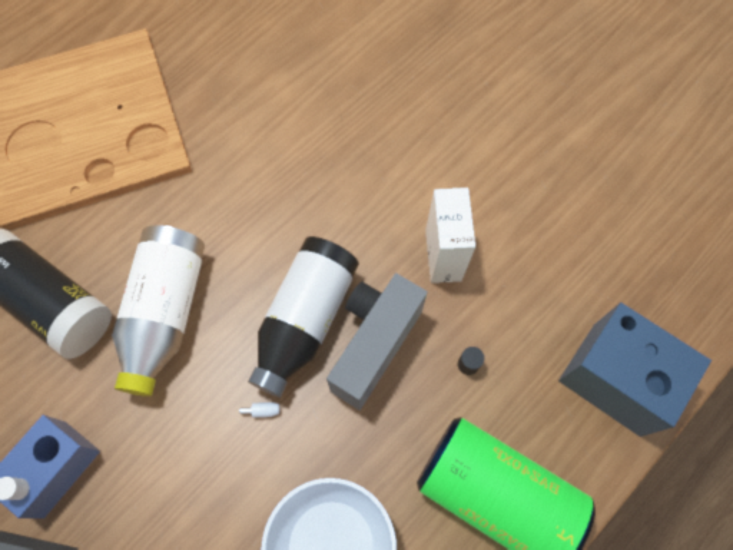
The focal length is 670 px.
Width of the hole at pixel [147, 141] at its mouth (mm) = 41 millimetres
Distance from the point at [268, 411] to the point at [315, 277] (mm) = 119 millimetres
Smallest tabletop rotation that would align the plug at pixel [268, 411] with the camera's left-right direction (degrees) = 3°
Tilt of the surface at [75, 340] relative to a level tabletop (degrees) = 90°
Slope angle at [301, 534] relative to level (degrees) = 1°
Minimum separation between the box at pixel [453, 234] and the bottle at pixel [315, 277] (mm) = 64 millimetres
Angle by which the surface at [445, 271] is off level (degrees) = 90°
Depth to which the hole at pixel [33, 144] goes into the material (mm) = 3 millimetres
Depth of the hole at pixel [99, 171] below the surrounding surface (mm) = 9 millimetres
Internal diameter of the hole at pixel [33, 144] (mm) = 54 millimetres
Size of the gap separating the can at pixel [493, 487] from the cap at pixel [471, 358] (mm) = 42 millimetres
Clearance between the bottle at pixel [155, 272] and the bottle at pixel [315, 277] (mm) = 63 millimetres
